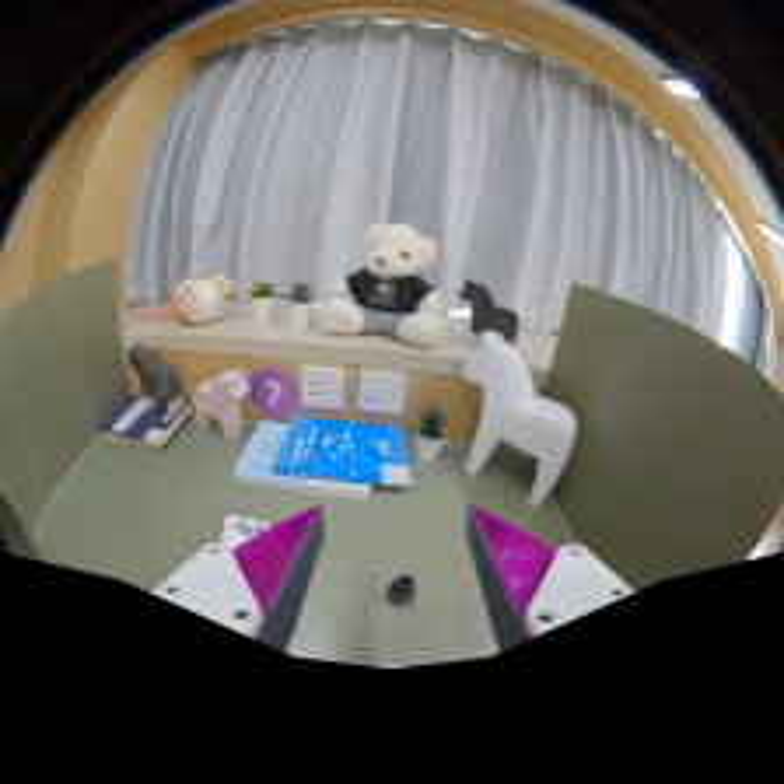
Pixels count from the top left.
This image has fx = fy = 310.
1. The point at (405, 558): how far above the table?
Around 0.0 centimeters.
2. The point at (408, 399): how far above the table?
Around 9.8 centimeters.
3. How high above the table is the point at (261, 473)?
Around 1.8 centimeters.
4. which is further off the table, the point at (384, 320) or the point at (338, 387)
The point at (384, 320).
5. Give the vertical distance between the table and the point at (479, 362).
Around 21.2 centimeters.
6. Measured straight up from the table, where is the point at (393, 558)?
Around 0.0 centimeters.
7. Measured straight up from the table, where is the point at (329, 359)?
Around 16.6 centimeters.
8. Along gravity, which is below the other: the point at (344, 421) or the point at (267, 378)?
The point at (344, 421).
